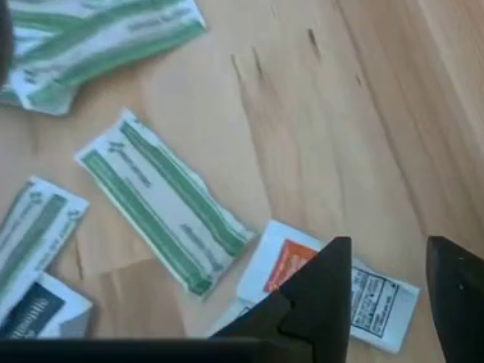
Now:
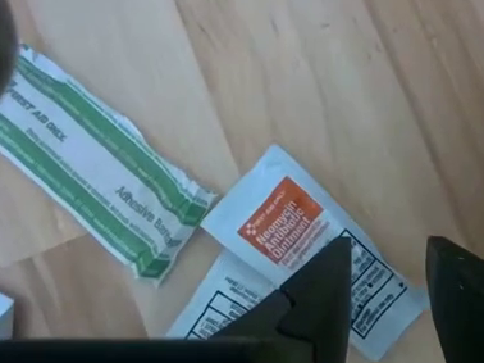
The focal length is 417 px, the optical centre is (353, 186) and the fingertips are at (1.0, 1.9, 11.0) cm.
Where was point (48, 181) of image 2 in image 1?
[132, 215]
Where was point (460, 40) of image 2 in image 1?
[442, 135]
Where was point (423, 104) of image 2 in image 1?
[412, 179]
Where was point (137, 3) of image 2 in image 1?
[216, 97]
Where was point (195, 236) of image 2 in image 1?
[234, 264]
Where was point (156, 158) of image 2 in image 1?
[214, 204]
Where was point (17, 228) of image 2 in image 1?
[103, 249]
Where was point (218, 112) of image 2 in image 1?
[263, 176]
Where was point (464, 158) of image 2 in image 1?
[442, 221]
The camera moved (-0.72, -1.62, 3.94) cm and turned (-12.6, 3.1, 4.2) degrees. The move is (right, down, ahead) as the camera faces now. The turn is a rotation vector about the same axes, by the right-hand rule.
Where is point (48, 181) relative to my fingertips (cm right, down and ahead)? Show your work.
Match in image 1: (132, 215)
Lens distortion: small
With the camera's turn undone = (132, 215) rotated by (12.6, -3.1, -4.2) degrees = (100, 140)
Shift in x = 100 - 48 = 52 px
Pixels from centre = 100 - 353 = -253 px
Depth = (focal length * move right - pixels from centre * move ahead) / shift = (417 * (-0.72) - (-253) * 3.94) / 52 = (-300.24 - (-996.82)) / 52 = 696.58 / 52 = 13.4 cm
Right of the camera ≈ -10.0 cm
Down from the camera ≈ -0.2 cm
From the fingertips = (right, down, depth) - fingertips = (-10.0, -0.2, 13.4) - (1.0, 1.9, 11.0) = (-11.0, -2.1, 2.4) cm
Between the fingers? no
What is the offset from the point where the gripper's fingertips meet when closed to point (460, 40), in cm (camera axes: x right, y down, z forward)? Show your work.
Match in image 1: (442, 135)
Lens distortion: small
With the camera's turn undone = (442, 135) rotated by (12.6, -3.1, -4.2) degrees = (415, 33)
Shift in x = 415 - 460 = -45 px
Pixels from centre = 415 - 353 = 62 px
Depth = (focal length * move right - pixels from centre * move ahead) / shift = (417 * (-0.72) - 62 * 3.94) / (-45) = (-300.24 - 244.28) / (-45) = -544.52 / (-45) = 12.1 cm
Right of the camera = (x - centre x) * depth / focal length = (460 - 353) * 12.1 / 417 = 3.1 cm
Down from the camera = (y - centre y) * depth / focal length = (40 - 186) * 12.1 / 417 = -4.2 cm
From the fingertips = (right, down, depth) - fingertips = (3.1, -4.2, 12.1) - (1.0, 1.9, 11.0) = (2.1, -6.1, 1.1) cm
Between the fingers? no
